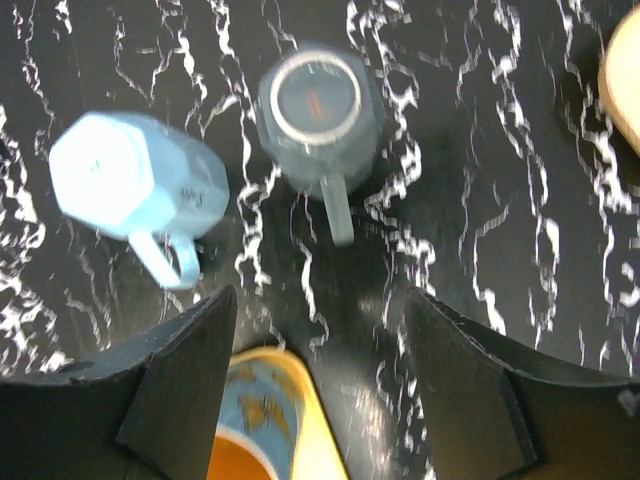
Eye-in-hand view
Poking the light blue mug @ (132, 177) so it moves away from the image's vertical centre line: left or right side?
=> Right.
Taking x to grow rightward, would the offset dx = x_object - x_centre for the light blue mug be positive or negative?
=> Negative.
